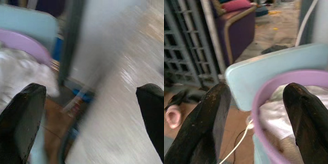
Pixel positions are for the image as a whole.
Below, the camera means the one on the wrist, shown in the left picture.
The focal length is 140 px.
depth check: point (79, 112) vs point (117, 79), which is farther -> point (79, 112)
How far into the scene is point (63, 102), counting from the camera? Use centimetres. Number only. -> 98.0
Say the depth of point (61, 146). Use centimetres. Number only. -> 81.3
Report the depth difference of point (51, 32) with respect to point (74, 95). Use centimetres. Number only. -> -51.7
